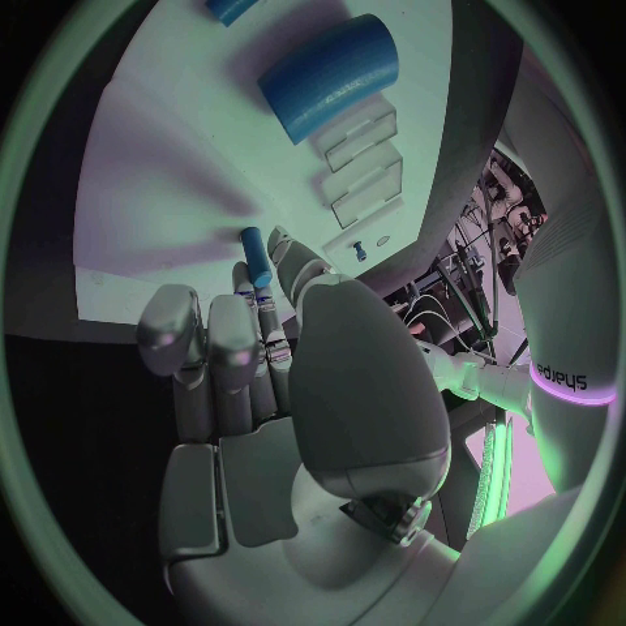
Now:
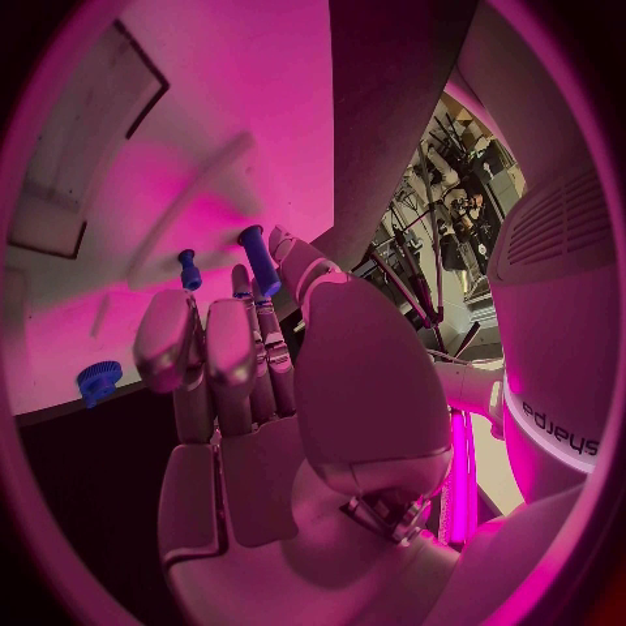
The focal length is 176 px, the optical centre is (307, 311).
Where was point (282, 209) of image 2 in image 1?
[398, 229]
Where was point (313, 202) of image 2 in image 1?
[411, 226]
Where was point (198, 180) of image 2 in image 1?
[379, 212]
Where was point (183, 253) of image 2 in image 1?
[357, 242]
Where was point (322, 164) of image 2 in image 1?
[420, 208]
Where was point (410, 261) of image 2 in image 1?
[470, 277]
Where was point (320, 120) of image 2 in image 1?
[424, 191]
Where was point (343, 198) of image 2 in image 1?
[425, 224]
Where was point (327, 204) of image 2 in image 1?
[417, 227]
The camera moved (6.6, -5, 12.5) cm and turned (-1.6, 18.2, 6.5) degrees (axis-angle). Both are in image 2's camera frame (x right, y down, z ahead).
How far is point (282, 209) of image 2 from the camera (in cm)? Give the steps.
Same point in image 1: (398, 229)
Lens distortion: too large to triangulate
Depth by eye ≈ 13.3 cm
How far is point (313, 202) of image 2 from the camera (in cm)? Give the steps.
Same point in image 1: (411, 226)
Lens distortion: too large to triangulate
Depth by eye ≈ 15.4 cm
